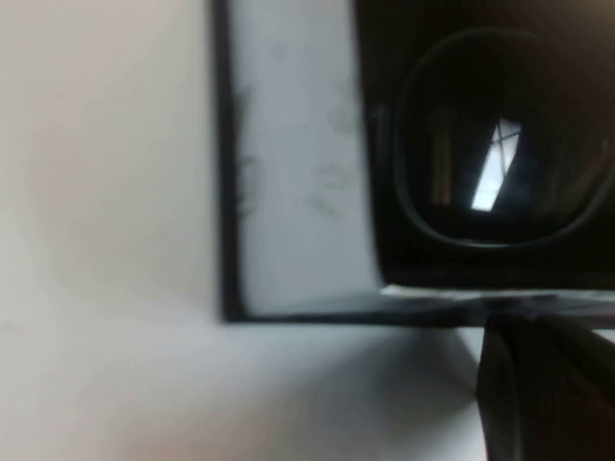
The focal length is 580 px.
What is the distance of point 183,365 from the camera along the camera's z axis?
123 millimetres

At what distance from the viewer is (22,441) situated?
0.106 m

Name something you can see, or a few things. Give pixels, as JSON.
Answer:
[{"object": "glasses", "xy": [491, 145]}]

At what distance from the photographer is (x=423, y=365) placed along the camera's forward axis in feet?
0.439

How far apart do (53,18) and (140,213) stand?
4.5 cm

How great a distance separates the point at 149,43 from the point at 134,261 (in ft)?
0.165

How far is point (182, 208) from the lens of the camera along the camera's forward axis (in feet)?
0.422

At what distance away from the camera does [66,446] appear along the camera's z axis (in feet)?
0.361

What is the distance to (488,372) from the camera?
0.112 meters

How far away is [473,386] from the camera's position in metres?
0.140

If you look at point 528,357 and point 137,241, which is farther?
point 137,241

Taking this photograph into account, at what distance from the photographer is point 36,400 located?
109 mm

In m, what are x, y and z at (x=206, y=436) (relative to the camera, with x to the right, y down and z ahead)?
(-0.021, 0.042, 0.123)

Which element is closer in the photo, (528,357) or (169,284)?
(528,357)

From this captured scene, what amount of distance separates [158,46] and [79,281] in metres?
0.056

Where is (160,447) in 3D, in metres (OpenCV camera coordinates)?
(-0.029, 0.042, 0.118)
